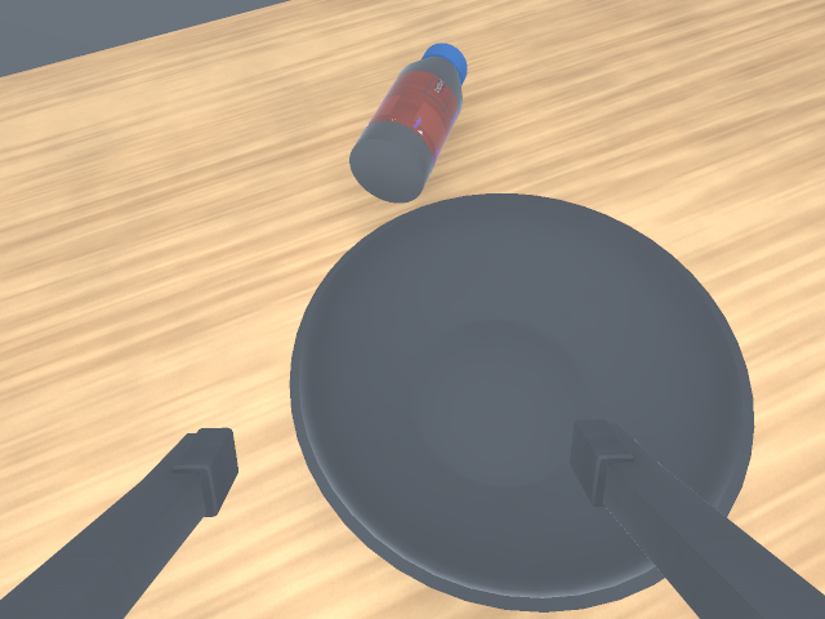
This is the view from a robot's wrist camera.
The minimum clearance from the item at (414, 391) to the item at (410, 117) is 42 millimeters.
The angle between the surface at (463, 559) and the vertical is 42°.
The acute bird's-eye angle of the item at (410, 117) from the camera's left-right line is 70°.
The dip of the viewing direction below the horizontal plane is 57°.
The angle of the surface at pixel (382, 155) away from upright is 0°.
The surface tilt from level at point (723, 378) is 76°.
